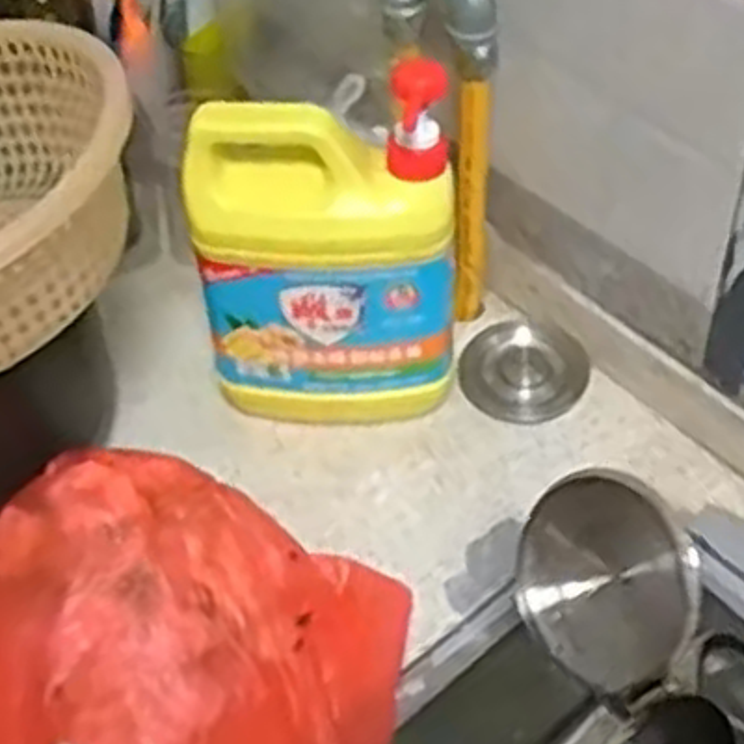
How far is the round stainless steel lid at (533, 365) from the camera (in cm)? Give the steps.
Endpoints: (457, 371), (591, 371)
Real size ≈ 8.8 cm
Size in the image = 591 − 457 = 134 px
Focal length ≈ 1220 px
Distance = focal length × real size ÷ size in the image = 1220 × 8.8 ÷ 134 = 80.1 cm
